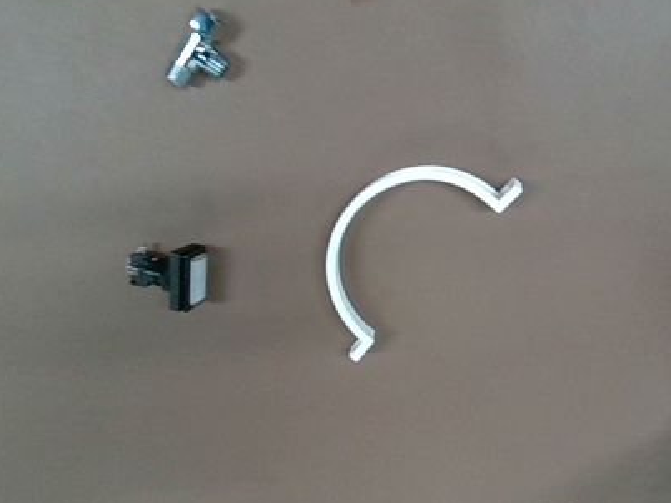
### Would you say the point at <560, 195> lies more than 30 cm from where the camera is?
yes

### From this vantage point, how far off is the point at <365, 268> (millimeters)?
537 mm

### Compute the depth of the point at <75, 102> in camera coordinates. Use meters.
0.530 m

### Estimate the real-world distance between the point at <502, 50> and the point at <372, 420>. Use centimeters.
32.9 cm

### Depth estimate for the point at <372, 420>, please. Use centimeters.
57.3 cm

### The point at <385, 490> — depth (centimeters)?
59.0 cm

